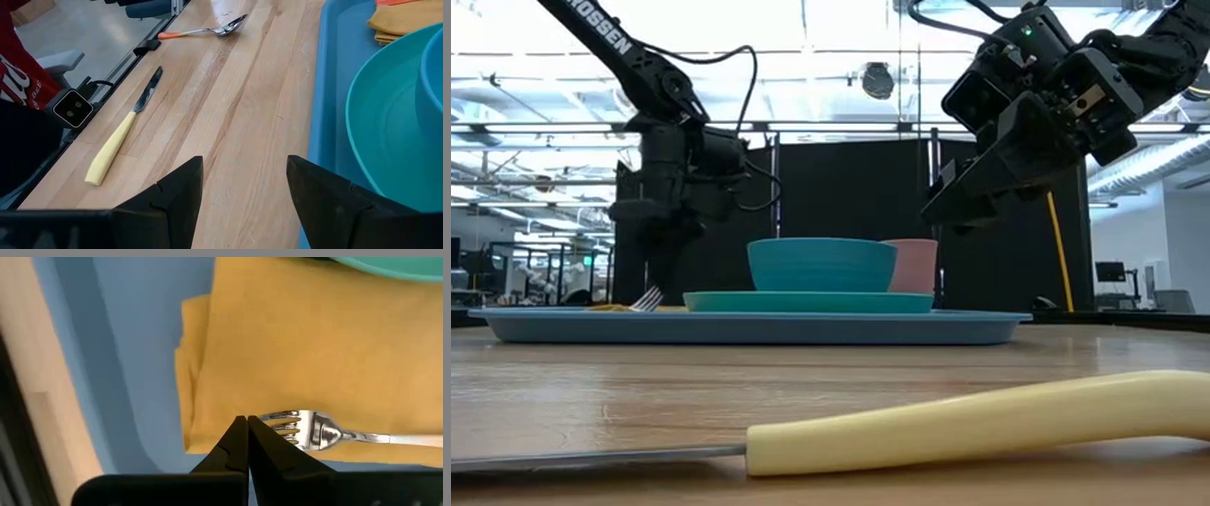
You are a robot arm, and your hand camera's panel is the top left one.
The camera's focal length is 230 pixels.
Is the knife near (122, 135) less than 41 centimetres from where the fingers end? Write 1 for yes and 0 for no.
1
